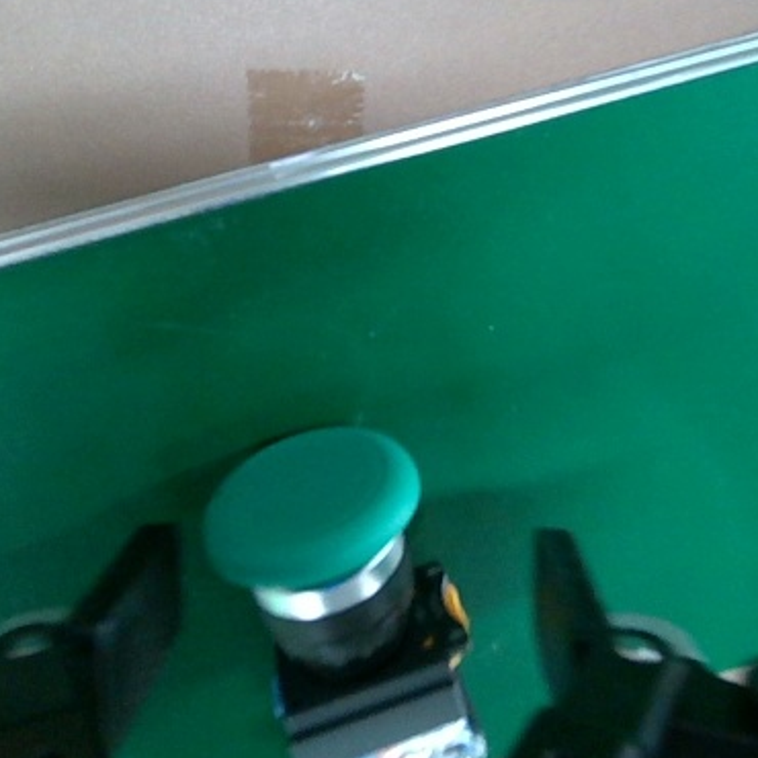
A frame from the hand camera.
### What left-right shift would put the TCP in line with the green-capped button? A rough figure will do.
left 9 millimeters

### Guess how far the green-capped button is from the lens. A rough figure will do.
137 millimeters

